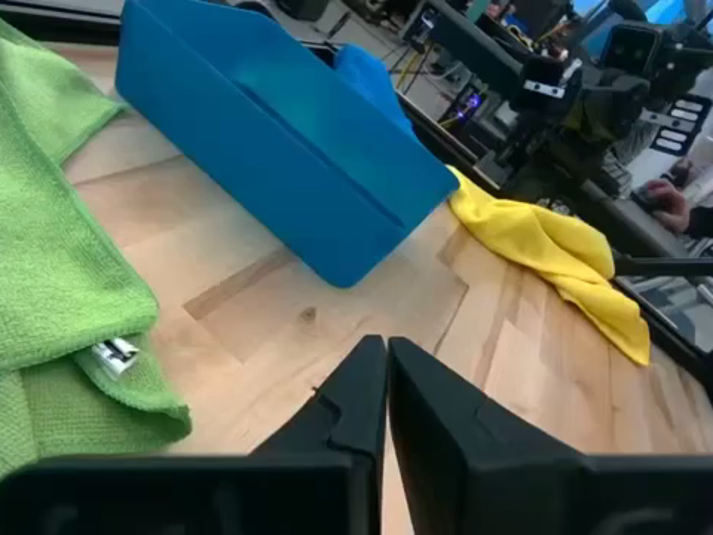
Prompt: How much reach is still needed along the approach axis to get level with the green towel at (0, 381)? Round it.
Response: 1 inch

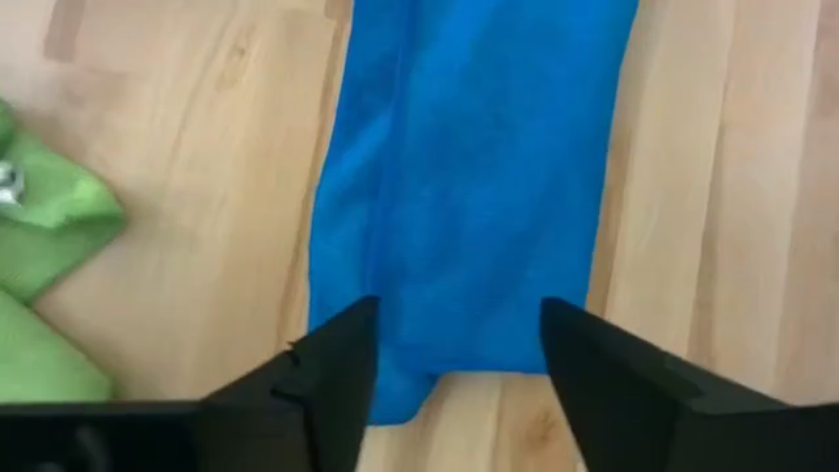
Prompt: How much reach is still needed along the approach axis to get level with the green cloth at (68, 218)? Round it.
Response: 2 inches

